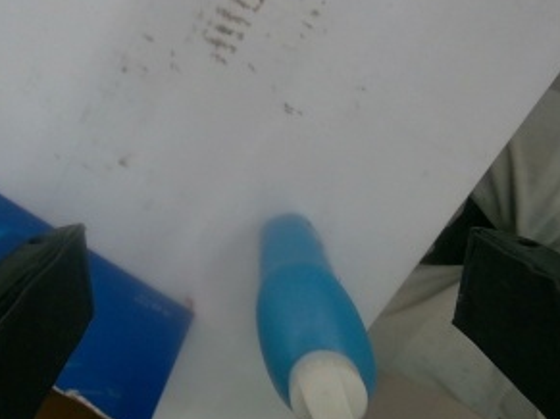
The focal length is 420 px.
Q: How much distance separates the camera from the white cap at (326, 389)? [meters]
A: Estimated at 0.178 m.
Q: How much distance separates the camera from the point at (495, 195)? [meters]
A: Estimated at 0.527 m.
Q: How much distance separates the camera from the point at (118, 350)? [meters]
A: Estimated at 0.260 m.
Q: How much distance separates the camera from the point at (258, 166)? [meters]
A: Estimated at 0.349 m.
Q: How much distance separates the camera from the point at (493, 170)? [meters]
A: Estimated at 0.508 m.
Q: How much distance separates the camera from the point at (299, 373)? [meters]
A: Estimated at 0.186 m.
